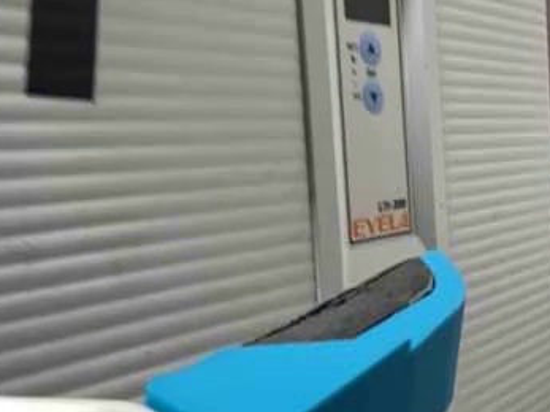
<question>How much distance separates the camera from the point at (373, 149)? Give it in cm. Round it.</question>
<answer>~20 cm</answer>
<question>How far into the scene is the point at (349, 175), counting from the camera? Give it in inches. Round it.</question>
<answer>~8 in</answer>
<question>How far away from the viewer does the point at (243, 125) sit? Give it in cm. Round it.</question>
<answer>~17 cm</answer>
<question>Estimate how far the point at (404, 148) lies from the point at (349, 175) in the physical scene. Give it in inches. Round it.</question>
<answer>~1 in</answer>
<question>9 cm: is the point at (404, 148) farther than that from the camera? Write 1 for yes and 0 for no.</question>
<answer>1</answer>
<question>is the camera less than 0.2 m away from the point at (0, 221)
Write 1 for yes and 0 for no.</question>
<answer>1</answer>
